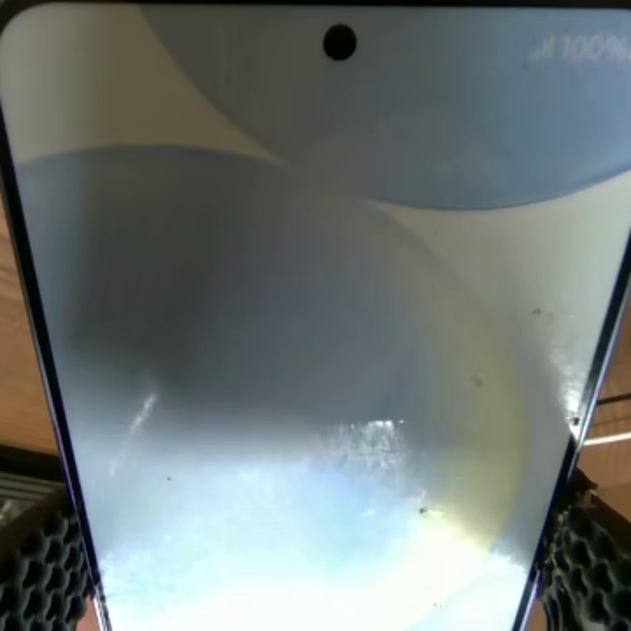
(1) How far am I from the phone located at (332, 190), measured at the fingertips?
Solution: Looks like 0.057 metres.
